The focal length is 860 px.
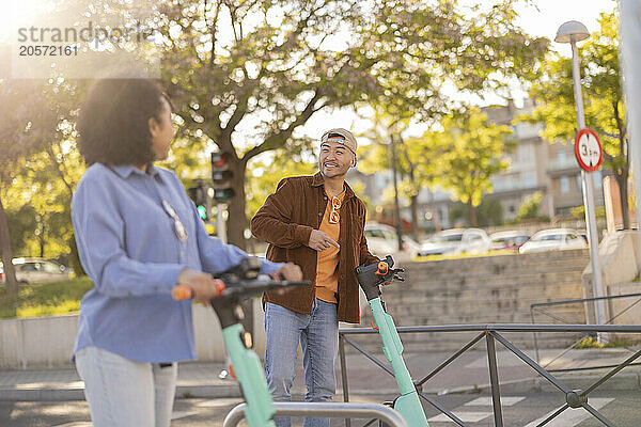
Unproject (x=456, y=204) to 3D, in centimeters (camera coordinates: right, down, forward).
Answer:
(1150, -77, 7256)

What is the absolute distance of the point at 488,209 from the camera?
67.4m

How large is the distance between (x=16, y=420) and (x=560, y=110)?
20.0 m

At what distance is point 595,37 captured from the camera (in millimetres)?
21578

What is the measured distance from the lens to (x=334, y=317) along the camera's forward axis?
4660 millimetres

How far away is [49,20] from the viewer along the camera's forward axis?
43.3 feet

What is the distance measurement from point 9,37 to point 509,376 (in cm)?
964

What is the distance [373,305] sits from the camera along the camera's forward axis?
4285 millimetres

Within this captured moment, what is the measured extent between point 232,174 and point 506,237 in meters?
27.1

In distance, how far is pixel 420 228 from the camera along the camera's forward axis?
6812 centimetres

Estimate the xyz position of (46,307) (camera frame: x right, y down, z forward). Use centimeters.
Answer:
(-509, 176, 1596)

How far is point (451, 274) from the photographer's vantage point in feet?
55.3

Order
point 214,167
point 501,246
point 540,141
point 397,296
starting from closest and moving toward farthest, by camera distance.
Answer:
point 214,167
point 397,296
point 501,246
point 540,141

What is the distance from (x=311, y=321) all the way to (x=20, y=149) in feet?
34.3

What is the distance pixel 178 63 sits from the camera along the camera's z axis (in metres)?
13.8

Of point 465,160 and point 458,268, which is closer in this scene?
point 458,268

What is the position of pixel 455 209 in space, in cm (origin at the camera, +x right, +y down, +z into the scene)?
(1105, -31, 7025)

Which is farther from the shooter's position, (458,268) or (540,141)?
(540,141)

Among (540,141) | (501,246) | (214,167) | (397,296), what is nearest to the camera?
(214,167)

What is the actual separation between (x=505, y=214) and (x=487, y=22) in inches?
2558

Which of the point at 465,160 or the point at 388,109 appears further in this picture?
the point at 465,160

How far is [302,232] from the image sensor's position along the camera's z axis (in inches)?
173

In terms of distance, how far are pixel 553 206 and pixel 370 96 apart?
62.3m
